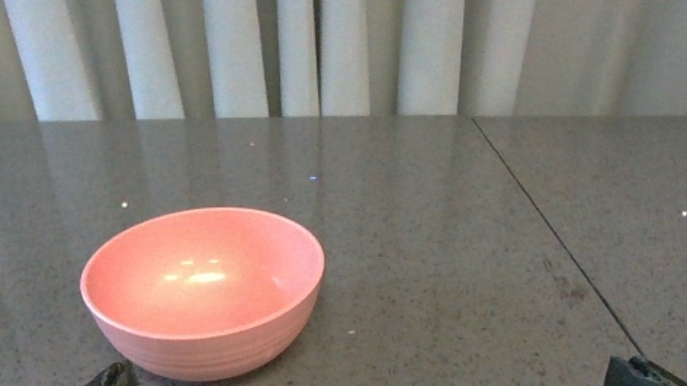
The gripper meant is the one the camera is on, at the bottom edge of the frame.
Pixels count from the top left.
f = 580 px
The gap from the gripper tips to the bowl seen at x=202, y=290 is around 30.5 centimetres.
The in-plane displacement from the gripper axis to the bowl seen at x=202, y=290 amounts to 8.0 centimetres left and 15.6 centimetres down.
